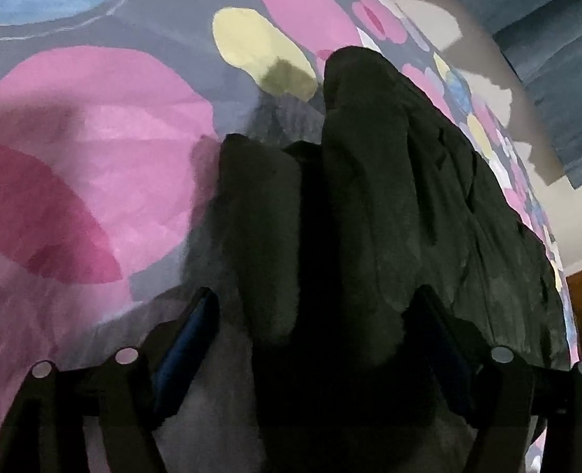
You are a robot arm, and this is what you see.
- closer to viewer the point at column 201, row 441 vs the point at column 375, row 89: The point at column 201, row 441
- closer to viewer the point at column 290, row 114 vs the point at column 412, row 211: The point at column 412, row 211
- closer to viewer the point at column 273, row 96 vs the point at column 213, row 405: The point at column 213, row 405
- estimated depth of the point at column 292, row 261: 10.3 centimetres
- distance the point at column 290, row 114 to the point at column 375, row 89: 7.2 centimetres
